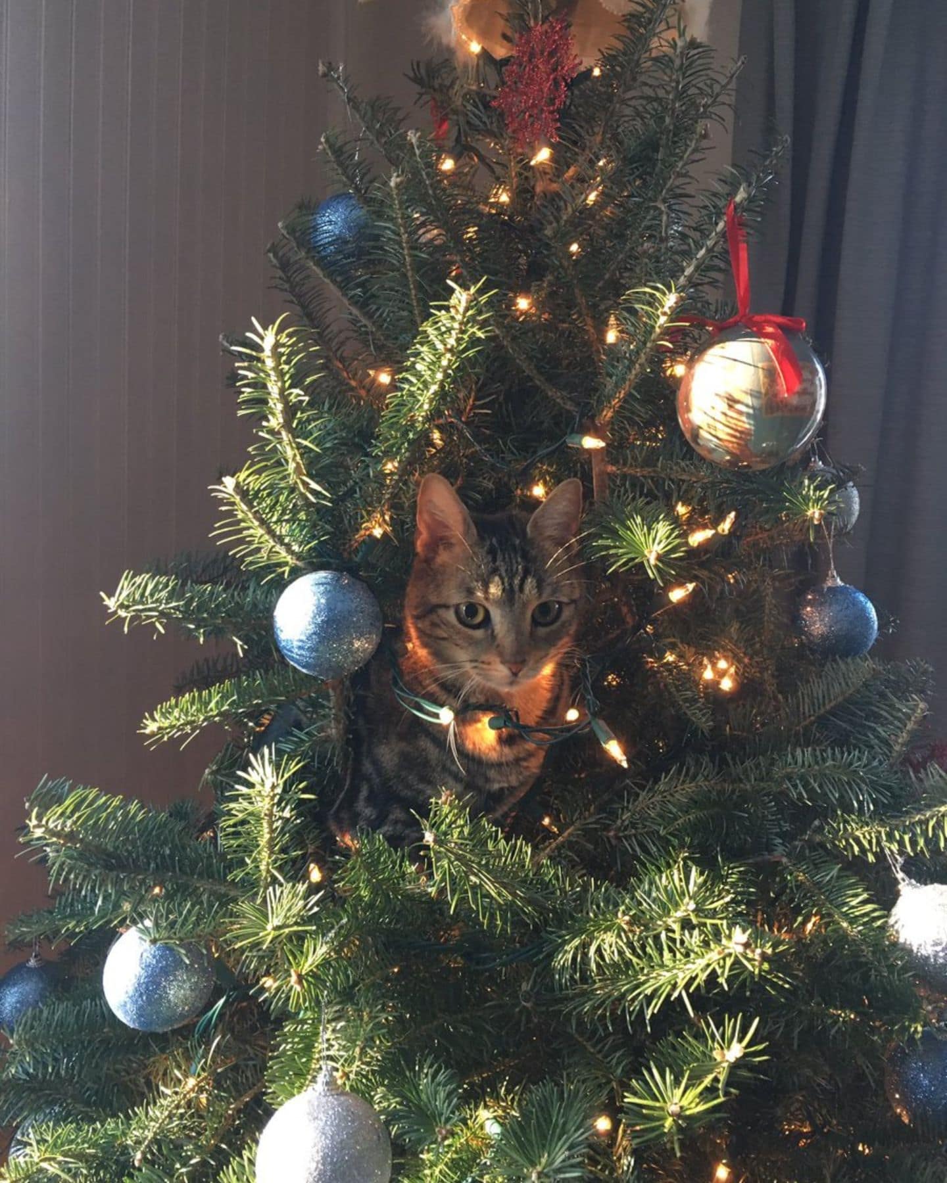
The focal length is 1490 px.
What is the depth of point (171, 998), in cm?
84.0
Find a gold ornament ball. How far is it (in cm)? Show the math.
Position in the image: (750, 401)
Edges: (677, 400), (824, 402)
Size in pixels = sqrt((824 - 677)^2 + (402 - 400)^2) = 147 px
True size: about 8.3 cm
Depth = focal length * true size / size in pixels = 1490 * 8.3 / 147 = 84.1 cm
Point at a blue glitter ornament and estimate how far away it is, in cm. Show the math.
Position in the image: (156, 981)
Edges: (102, 974), (211, 989)
Size in pixels = sqrt((211 - 102)^2 + (989 - 974)^2) = 110 px
True size: about 6.2 cm
Depth = focal length * true size / size in pixels = 1490 * 6.2 / 110 = 84.0 cm
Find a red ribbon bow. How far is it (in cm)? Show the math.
Position in the image: (757, 321)
Edges: (728, 205), (794, 392)
Size in pixels = sqrt((794 - 728)^2 + (392 - 205)^2) = 198 px
True size: about 11.3 cm
Depth = focal length * true size / size in pixels = 1490 * 11.3 / 198 = 85.0 cm
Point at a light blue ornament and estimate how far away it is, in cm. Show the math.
Position in the image: (327, 624)
Edges: (276, 606), (378, 641)
Size in pixels = sqrt((378 - 276)^2 + (641 - 606)^2) = 108 px
True size: about 6.1 cm
Depth = focal length * true size / size in pixels = 1490 * 6.1 / 108 = 84.2 cm
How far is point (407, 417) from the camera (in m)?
0.836
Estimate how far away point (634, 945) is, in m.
0.756
